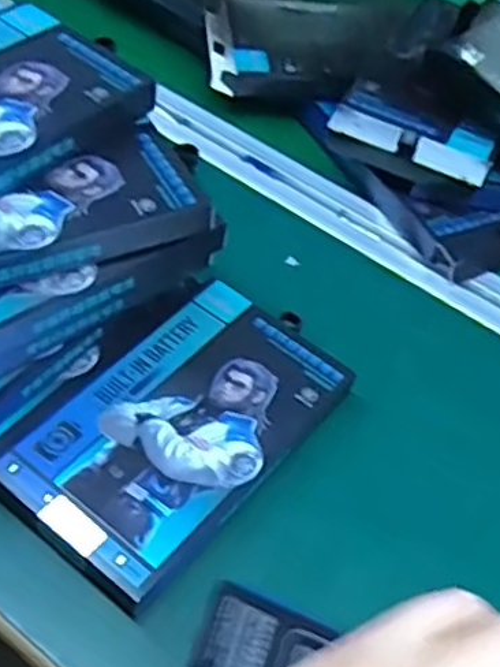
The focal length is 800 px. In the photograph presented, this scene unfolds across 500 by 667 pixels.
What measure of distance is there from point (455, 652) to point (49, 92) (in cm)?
29.3

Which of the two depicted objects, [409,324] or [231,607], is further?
[409,324]

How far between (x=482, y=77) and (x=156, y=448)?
28.4 cm

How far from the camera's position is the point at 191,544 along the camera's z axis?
0.33 meters

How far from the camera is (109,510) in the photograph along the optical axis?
13.10 inches

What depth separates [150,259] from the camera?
0.37 meters

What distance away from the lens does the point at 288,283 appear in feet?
1.48

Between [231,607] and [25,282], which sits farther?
[25,282]

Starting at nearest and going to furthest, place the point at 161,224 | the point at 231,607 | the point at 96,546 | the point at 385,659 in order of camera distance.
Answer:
the point at 385,659 → the point at 231,607 → the point at 96,546 → the point at 161,224

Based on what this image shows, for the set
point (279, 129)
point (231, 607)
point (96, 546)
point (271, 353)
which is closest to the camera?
point (231, 607)

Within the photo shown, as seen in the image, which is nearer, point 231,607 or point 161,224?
point 231,607

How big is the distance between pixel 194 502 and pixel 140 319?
106 millimetres

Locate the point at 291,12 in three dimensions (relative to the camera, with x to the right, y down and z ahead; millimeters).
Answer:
(27, -223, 600)

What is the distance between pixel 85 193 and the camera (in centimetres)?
35.7

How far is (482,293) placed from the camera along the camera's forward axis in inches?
19.18

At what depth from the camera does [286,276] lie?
1.502 ft

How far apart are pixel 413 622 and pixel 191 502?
0.15m

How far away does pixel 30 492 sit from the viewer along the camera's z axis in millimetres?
331

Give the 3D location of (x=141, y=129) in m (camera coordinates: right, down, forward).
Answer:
(-0.053, -0.097, 0.394)

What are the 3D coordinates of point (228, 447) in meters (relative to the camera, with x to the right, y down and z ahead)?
(-0.010, 0.052, 0.363)

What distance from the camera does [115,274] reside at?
360 mm

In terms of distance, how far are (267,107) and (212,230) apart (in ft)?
0.69

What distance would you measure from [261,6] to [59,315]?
13.74 inches
